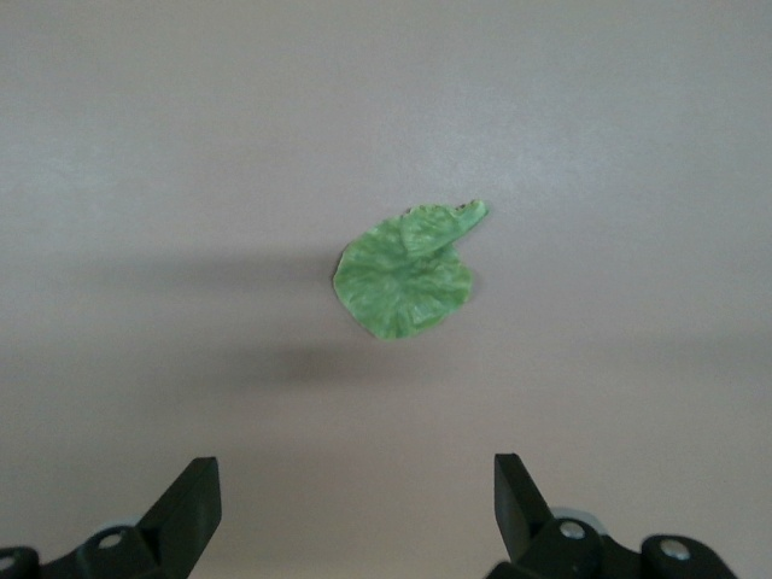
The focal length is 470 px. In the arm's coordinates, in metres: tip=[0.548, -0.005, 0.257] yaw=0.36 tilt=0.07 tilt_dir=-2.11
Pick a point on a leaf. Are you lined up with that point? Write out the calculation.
Leaf: pixel (401, 280)
Where the gripper would land: (390, 310)
Error right in the image ≈ 0.010 m
Error up in the image ≈ 0.027 m
Image right, in the arm's axes = (cos(yaw), sin(yaw)) = (cos(0.36), sin(0.36)) = (0.936, 0.352)
Image up, in the arm's axes = (-sin(yaw), cos(yaw)) = (-0.352, 0.936)
Move = error right * image right + error up * image up = 0.010 * (0.936, 0.352) + 0.027 * (-0.352, 0.936) = (0.000, 0.029) m
Target = tip + move = (0.548, -0.005) + (0.000, 0.029) = (0.548, 0.024) m
Distance to move = sqrt(0.000^2 + 0.029^2) = 0.029 m
Lined up (within 0.02 m)? 0.029 >= 0.02, so no
